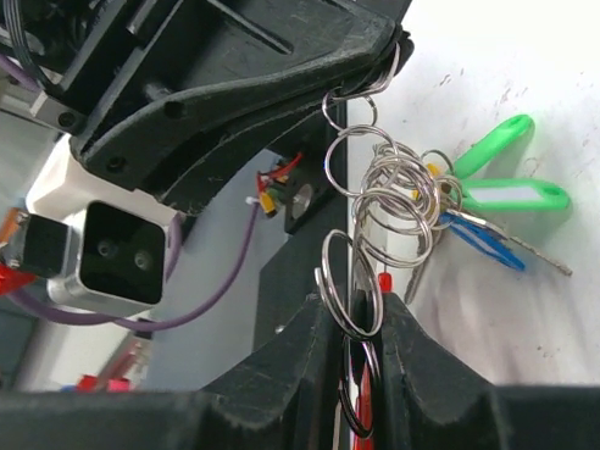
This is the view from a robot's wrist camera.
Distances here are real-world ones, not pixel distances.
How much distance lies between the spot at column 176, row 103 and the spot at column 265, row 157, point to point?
41.8 centimeters

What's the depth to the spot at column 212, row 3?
19.2 centimeters

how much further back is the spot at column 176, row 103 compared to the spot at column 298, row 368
10.3 centimeters

